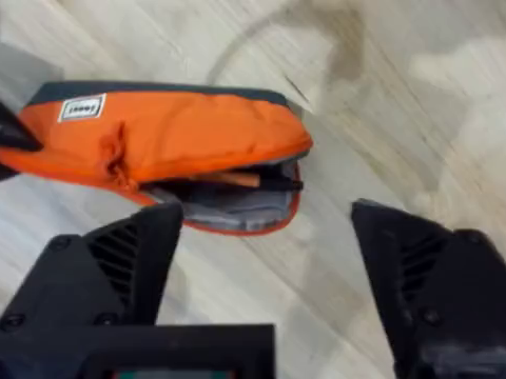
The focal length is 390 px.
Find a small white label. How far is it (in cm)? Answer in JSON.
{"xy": [82, 108], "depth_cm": 28.8}
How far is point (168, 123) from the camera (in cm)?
26.4
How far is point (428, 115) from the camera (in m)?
0.305
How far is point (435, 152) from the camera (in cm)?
31.6
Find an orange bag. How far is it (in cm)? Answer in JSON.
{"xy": [199, 146], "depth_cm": 25.0}
